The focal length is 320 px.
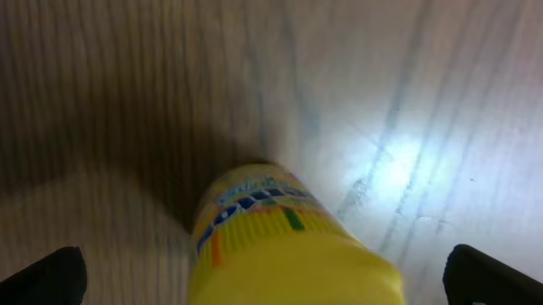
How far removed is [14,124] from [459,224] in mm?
222

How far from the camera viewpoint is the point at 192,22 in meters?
0.130

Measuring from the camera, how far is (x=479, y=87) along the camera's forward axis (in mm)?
161

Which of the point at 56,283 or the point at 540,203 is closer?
the point at 56,283

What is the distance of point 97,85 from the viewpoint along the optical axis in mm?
129

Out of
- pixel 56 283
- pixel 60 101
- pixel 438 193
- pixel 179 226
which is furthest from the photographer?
pixel 438 193

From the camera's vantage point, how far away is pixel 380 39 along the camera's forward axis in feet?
0.478

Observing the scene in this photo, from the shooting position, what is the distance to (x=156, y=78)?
0.132 m

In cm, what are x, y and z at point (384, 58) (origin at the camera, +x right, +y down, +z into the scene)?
(5.3, -4.4, 14.8)

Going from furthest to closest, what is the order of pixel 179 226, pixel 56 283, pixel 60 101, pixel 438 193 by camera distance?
pixel 438 193 → pixel 179 226 → pixel 60 101 → pixel 56 283

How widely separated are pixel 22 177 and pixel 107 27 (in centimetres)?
7.2

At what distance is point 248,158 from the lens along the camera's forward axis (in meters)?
0.147

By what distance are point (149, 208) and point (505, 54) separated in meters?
0.190

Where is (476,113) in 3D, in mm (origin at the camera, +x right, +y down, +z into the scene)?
(106, -20, 164)

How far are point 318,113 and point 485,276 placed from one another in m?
0.092

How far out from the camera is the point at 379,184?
16.2 centimetres

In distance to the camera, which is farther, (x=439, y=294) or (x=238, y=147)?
(x=439, y=294)

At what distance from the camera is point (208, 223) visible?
4.01 inches

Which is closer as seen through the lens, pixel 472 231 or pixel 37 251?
pixel 37 251

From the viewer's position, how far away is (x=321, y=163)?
0.505 ft

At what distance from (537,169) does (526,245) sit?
0.160ft

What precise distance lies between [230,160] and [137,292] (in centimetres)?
8.0

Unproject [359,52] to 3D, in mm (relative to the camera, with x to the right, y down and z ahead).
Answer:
(40, -46, 145)
